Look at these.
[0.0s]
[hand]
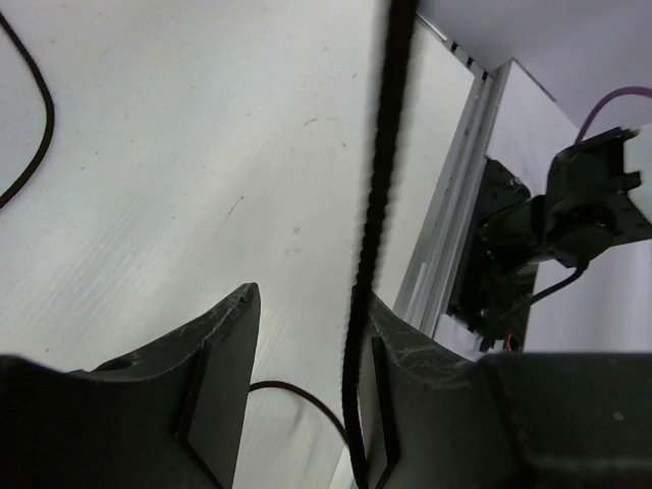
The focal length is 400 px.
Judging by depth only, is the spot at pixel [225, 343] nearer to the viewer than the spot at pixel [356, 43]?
Yes
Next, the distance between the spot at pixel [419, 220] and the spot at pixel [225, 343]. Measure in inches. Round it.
12
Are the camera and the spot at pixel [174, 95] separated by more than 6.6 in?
Yes
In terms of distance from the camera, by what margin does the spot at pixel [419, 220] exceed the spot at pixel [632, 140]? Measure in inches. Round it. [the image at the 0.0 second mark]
4
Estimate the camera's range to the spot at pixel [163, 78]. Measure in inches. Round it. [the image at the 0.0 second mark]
11
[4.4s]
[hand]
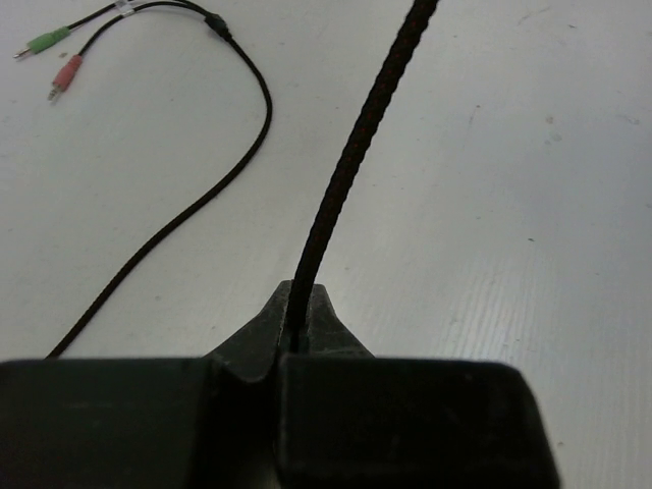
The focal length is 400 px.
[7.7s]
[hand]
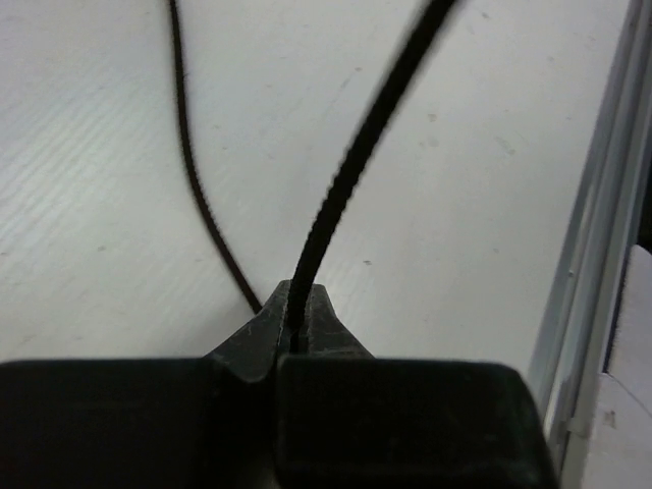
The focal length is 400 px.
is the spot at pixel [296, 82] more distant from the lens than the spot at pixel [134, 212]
Yes
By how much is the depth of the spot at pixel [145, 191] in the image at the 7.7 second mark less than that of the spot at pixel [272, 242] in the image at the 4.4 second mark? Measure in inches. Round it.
3
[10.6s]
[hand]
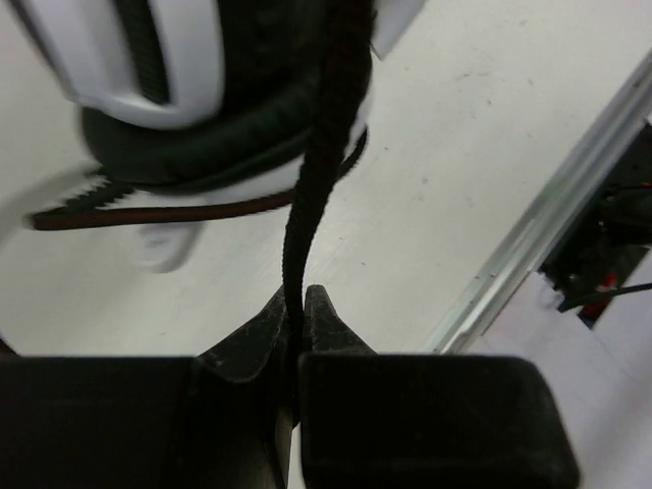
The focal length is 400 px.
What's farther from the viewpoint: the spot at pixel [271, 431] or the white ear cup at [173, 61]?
white ear cup at [173, 61]
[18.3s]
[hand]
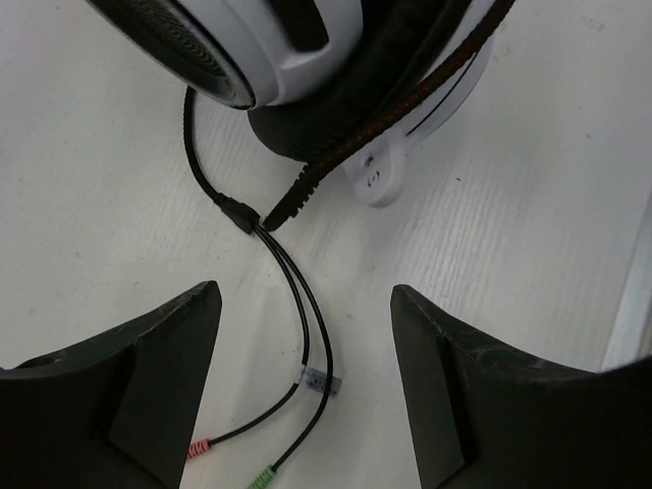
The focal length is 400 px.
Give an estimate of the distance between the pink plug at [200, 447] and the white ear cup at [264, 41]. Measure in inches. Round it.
8
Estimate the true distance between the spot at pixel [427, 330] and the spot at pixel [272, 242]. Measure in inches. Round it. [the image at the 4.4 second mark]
4
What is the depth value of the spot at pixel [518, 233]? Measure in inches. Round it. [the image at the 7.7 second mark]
9
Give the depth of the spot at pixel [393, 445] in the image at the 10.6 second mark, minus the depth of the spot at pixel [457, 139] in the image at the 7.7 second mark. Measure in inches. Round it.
-8
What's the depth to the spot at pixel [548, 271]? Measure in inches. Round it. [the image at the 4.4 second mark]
9
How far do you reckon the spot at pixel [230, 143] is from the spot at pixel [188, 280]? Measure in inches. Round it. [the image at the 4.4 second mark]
4
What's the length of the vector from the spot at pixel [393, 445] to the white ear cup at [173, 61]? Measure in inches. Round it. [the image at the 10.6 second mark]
4
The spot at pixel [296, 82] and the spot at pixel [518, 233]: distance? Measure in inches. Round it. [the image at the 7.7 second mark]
6
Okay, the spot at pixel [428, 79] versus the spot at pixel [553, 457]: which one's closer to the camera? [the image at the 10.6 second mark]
spot at pixel [553, 457]
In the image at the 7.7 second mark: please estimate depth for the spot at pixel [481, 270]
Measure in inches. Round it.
8
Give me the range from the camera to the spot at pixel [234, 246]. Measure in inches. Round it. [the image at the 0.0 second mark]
11
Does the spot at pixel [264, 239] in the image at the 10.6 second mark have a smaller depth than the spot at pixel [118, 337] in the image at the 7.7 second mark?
No
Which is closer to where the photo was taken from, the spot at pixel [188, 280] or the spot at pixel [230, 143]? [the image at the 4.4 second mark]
spot at pixel [188, 280]
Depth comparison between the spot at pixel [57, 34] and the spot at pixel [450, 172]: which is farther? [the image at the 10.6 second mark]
spot at pixel [450, 172]
